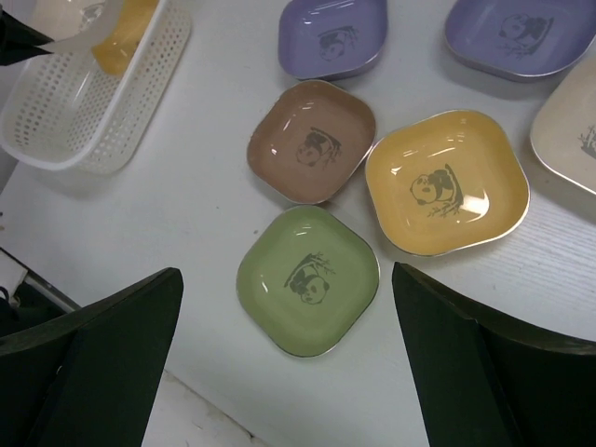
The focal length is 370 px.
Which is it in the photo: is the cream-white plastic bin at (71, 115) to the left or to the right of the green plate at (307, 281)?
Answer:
left
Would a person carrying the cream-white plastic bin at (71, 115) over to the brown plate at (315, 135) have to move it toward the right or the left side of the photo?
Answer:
right
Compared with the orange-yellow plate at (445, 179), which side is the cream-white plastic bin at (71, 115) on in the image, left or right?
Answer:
left
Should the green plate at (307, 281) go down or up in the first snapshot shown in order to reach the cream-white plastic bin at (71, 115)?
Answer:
up
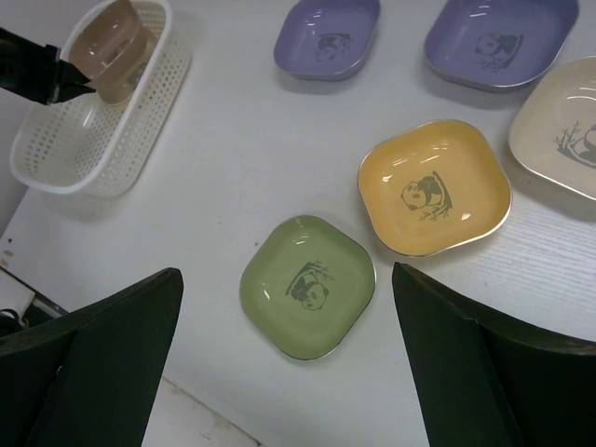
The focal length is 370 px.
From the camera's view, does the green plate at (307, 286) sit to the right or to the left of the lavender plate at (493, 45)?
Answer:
left
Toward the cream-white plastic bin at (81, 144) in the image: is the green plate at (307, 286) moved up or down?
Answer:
up
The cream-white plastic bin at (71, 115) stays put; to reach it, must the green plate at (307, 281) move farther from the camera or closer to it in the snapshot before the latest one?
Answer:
farther
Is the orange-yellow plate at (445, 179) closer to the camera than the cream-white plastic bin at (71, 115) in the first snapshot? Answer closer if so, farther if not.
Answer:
closer
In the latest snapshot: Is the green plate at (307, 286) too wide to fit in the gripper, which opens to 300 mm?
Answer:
no
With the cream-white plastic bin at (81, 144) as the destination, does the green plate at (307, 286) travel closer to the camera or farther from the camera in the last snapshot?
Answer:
farther
